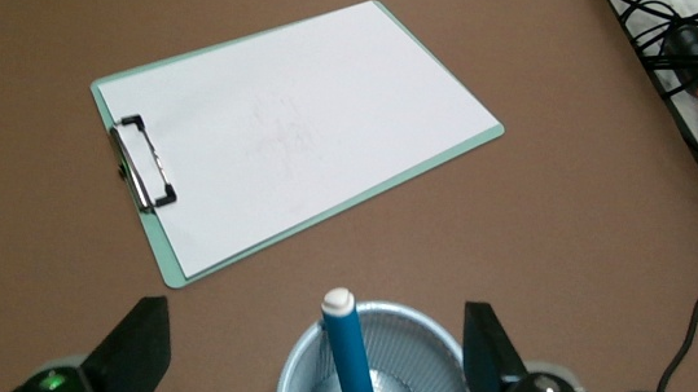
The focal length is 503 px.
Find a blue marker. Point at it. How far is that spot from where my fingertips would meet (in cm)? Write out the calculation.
Where the fingertips would meet: at (321, 312), depth: about 16.4 cm
Blue marker: at (354, 373), depth: about 23.1 cm
Ahead = object depth - fingertip depth = 23.1 - 16.4 = 6.7 cm
Right of the fingertips: about 1.1 cm
Down from the fingertips: about 5.3 cm
Distance = sqrt(ahead^2 + right^2 + down^2) = sqrt(6.7^2 + 1.1^2 + 5.3^2) = 8.6 cm
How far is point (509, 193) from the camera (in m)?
0.41
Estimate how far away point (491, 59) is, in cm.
52.0
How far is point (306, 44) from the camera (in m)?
0.51
